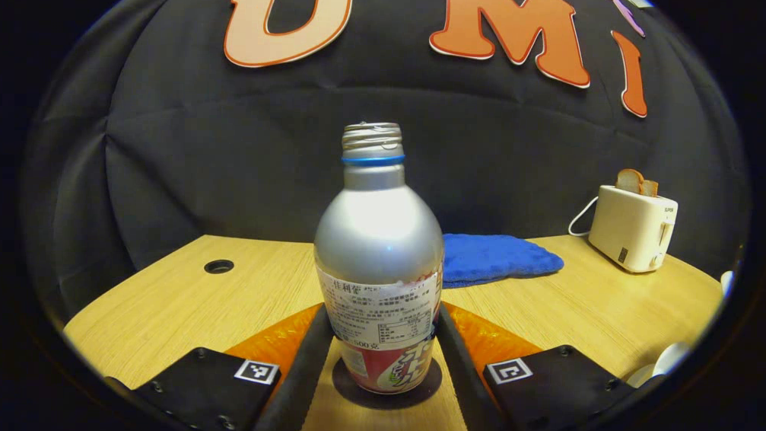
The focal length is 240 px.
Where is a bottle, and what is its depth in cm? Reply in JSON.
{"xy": [377, 234], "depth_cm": 8.2}
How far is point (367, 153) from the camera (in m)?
0.09
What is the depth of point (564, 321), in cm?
18.0
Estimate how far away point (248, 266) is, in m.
0.32
